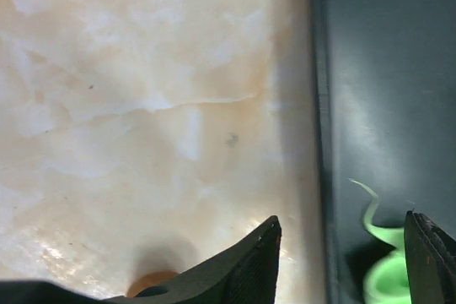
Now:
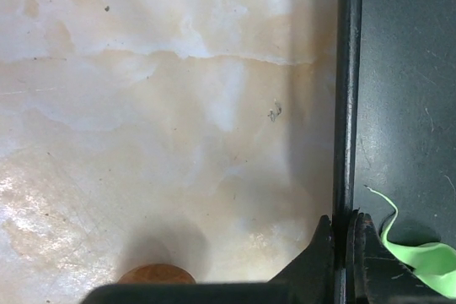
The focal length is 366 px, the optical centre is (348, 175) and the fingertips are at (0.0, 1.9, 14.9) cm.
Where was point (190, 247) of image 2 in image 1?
[183, 255]
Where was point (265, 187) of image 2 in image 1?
[235, 199]
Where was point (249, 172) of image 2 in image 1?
[220, 190]
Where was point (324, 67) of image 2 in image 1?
[264, 99]
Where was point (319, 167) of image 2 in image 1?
[277, 177]
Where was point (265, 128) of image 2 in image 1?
[226, 153]
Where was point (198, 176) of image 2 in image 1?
[180, 198]
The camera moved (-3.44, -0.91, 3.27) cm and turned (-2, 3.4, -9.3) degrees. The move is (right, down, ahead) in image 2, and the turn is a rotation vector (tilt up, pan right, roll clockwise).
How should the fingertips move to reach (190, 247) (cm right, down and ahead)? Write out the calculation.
Match in image 1: (183, 255)
Lens distortion: small
Corrected for the turn = (183, 255) rotated by (2, -3.4, 9.3) degrees = (147, 214)
Disparity in x = 147 - 190 = -43 px
Pixels from centre = 147 - 348 = -201 px
Depth = (focal length × move right - pixels from centre × move ahead) / disparity = (366 × (-3.44) - (-201) × 3.27) / (-43) = (-1259.04 - (-657.27)) / (-43) = -601.77 / (-43) = 14.0 cm
Right of the camera = (x - centre x) × depth / focal length = (190 - 348) × 14.0 / 366 = -6.0 cm
Down from the camera = (y - centre y) × depth / focal length = (247 - 175) × 14.0 / 366 = 2.8 cm
Offset = (right, down, depth) - fingertips = (-6.0, 2.8, 14.0) - (0.0, 1.9, 14.9) = (-6.0, 0.9, -0.9) cm
Between the fingers? no
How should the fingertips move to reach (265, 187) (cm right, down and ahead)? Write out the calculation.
Match in image 1: (235, 199)
Lens distortion: small
Corrected for the turn = (235, 199) rotated by (2, -3.4, 9.3) degrees = (210, 166)
Disparity in x = 210 - 265 = -55 px
Pixels from centre = 210 - 348 = -138 px
Depth = (focal length × move right - pixels from centre × move ahead) / disparity = (366 × (-3.44) - (-138) × 3.27) / (-55) = (-1259.04 - (-451.26)) / (-55) = -807.78 / (-55) = 14.7 cm
Right of the camera = (x - centre x) × depth / focal length = (265 - 348) × 14.7 / 366 = -3.3 cm
Down from the camera = (y - centre y) × depth / focal length = (187 - 175) × 14.7 / 366 = 0.5 cm
Offset = (right, down, depth) - fingertips = (-3.3, 0.5, 14.7) - (0.0, 1.9, 14.9) = (-3.3, -1.4, -0.2) cm
Between the fingers? maybe
